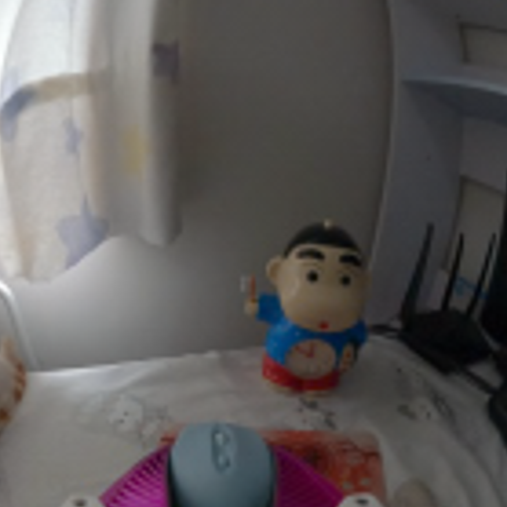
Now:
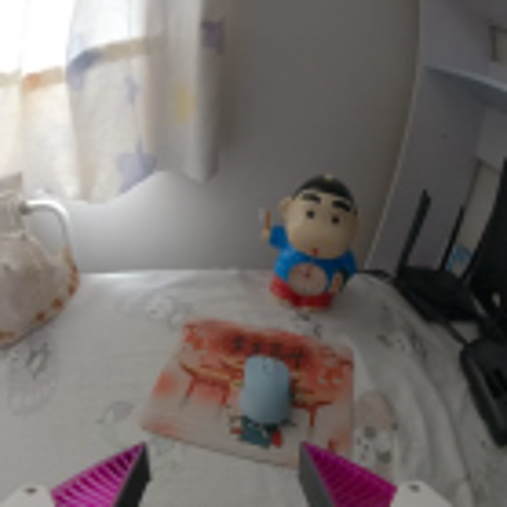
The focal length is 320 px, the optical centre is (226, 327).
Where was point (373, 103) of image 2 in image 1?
[350, 132]
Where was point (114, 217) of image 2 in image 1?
[66, 295]
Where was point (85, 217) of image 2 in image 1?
[31, 298]
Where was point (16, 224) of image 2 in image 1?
out of view
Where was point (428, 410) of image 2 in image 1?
[469, 482]
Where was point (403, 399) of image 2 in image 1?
[441, 479]
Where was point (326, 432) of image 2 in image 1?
out of view
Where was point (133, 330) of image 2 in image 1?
[95, 450]
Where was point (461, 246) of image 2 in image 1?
[462, 277]
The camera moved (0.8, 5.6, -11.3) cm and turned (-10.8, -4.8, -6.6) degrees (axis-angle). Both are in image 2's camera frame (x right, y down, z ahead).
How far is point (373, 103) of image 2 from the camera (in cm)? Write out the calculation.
Same point in image 1: (350, 132)
Lens distortion: too large to triangulate
Depth by eye ≈ 54.4 cm
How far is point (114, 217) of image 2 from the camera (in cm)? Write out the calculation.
Same point in image 1: (66, 295)
Lens distortion: too large to triangulate
Depth by eye ≈ 72.7 cm
